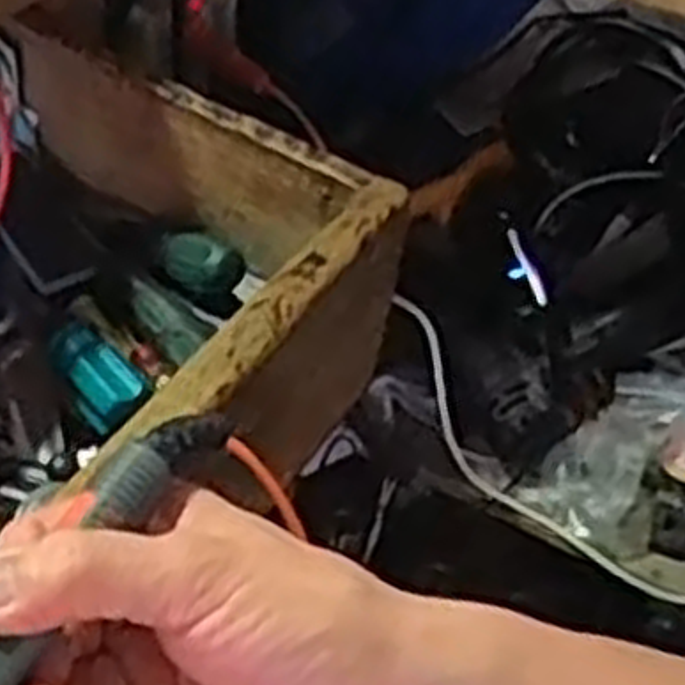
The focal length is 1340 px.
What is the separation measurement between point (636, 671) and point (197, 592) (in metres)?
0.13

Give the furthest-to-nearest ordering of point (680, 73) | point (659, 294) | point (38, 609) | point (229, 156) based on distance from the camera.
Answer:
point (680, 73), point (659, 294), point (229, 156), point (38, 609)

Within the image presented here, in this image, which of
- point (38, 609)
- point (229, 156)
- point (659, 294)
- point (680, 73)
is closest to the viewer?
point (38, 609)

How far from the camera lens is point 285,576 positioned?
0.37 metres

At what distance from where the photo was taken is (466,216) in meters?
0.94

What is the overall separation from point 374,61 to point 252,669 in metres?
0.65

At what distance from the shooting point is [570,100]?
0.95 meters

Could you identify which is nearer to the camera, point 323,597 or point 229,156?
point 323,597

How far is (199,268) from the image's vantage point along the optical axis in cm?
58.6

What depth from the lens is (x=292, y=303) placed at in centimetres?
50.0

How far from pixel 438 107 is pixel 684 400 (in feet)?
0.93

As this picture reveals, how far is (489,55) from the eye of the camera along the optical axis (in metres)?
0.93

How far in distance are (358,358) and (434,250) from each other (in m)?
0.36

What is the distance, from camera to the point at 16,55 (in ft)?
2.00

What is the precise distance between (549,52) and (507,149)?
0.08 meters

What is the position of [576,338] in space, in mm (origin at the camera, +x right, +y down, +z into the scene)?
(143, -3, 840)

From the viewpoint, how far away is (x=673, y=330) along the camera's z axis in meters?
0.86

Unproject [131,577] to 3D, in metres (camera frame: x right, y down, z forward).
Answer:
(-0.054, 0.060, 0.351)

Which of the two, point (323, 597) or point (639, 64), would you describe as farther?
point (639, 64)

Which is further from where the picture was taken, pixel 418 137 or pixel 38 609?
pixel 418 137

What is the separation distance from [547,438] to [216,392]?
426 mm

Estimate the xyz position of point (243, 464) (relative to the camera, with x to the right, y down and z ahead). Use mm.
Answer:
(-32, 38, 430)

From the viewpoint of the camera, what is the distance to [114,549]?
35.1cm
